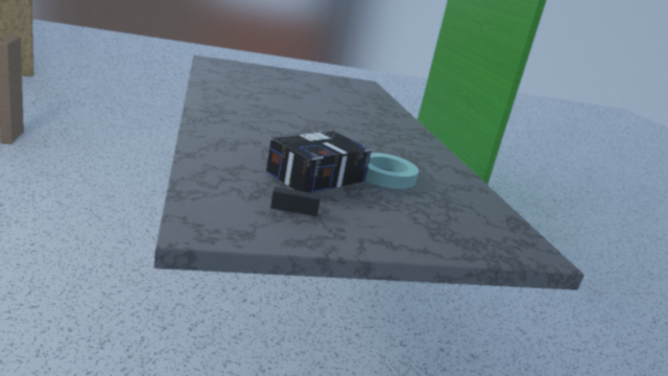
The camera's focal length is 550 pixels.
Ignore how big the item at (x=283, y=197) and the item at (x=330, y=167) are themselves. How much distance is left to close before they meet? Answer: Approximately 5.2 cm
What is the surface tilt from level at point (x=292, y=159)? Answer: Approximately 90 deg
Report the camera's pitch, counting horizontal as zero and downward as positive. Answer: Approximately 22 deg
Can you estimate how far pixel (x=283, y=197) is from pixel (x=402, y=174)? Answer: Approximately 26.6 cm
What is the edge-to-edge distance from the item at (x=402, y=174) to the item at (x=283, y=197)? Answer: Approximately 18.3 cm
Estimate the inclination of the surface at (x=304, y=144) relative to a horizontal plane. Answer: Approximately 0 deg
